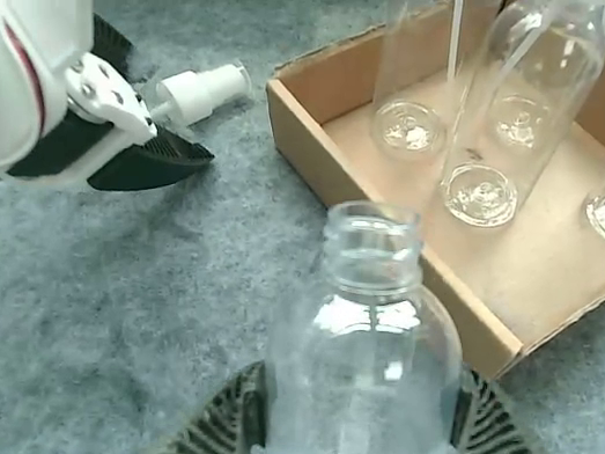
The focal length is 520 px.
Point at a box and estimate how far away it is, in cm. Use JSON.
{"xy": [513, 284], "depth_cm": 23.2}
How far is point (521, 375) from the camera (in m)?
0.21
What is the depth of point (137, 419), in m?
0.19
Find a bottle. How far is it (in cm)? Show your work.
Location: (363, 359)
Opposite edges: (268, 378), (460, 378)
Size in pixels = 460 - 268 = 192 px
Actual size ~ 4.3 cm
Depth = focal length * actual size / size in pixels = 520 * 4.3 / 192 = 11.6 cm
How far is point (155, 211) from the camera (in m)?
0.23
